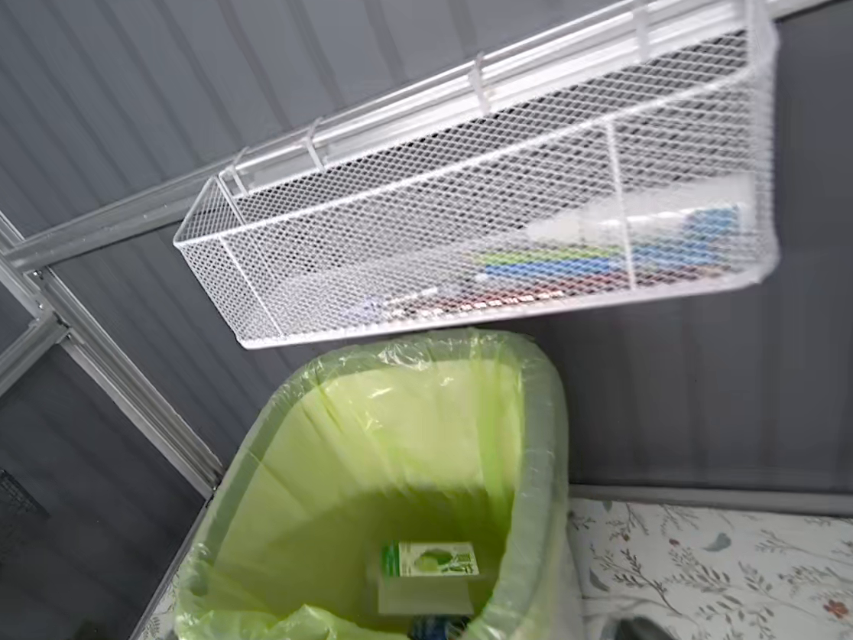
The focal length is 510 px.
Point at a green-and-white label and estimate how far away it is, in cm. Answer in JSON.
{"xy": [411, 558], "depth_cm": 50.2}
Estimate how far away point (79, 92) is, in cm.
50.6
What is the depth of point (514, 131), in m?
0.360
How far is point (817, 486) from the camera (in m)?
0.514
